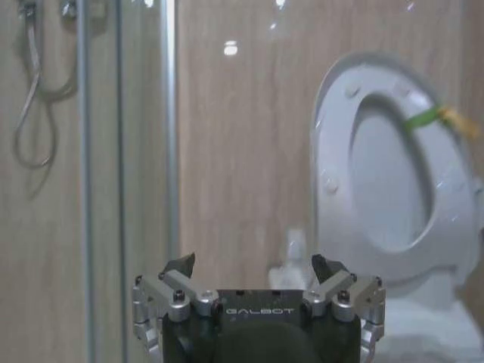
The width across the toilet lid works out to 0.373 meters.
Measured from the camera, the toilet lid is 0.648 meters away.
